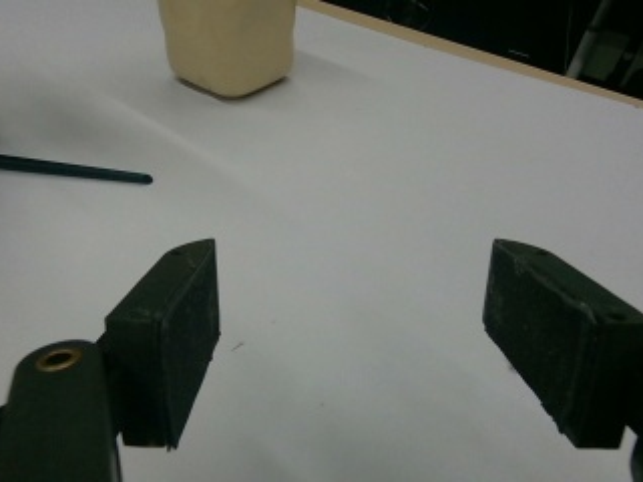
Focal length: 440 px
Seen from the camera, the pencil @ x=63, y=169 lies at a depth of 25 cm.
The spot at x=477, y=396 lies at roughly 17 cm from the camera.
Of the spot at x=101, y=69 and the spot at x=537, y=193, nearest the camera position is the spot at x=537, y=193.
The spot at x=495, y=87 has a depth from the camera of 39 cm.
